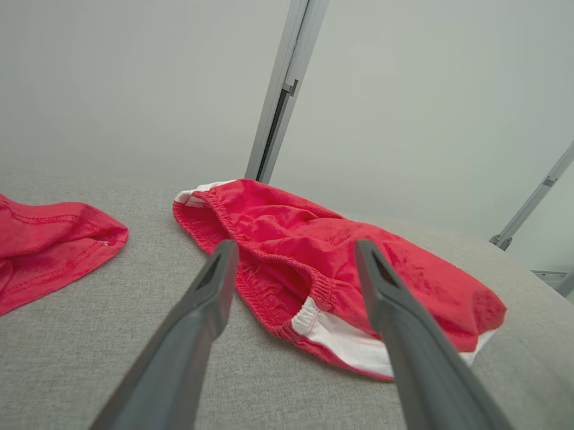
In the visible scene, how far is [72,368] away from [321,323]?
5.81 inches

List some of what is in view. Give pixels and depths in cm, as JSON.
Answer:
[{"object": "shorts", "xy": [303, 209], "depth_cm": 33.3}]

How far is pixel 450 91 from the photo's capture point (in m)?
0.732

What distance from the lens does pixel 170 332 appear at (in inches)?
2.69

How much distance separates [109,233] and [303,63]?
53.8 cm

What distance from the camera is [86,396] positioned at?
14.9 centimetres

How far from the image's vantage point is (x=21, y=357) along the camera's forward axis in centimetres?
15.5

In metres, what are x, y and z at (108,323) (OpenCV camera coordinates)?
(-0.111, 0.068, 0.186)

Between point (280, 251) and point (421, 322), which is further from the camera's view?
point (280, 251)

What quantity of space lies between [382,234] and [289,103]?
1.562 feet

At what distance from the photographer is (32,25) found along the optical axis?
1.622 ft

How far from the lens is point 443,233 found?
541mm

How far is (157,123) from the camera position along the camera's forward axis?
24.54 inches

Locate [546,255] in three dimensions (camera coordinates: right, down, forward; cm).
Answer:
(119.5, 18.5, 126.0)

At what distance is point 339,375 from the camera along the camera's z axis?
20.1cm

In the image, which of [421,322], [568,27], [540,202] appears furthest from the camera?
[540,202]

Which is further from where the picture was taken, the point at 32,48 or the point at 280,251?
the point at 32,48

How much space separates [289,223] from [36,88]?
557 millimetres
